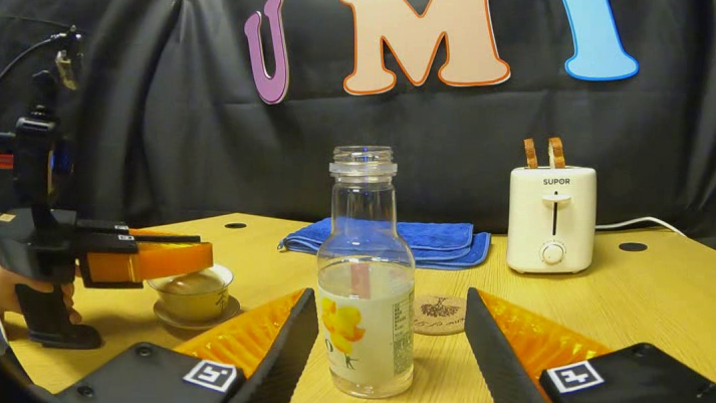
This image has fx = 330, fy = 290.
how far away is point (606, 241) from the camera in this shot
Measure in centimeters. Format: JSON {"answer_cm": 40.1}
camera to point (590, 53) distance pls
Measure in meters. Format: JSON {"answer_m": 0.380}
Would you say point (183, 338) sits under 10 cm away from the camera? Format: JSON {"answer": false}
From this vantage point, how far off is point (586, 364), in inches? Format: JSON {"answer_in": 2.6}
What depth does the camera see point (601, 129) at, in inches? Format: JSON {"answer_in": 16.0}
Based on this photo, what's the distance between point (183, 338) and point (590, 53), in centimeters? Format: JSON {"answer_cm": 69.5}
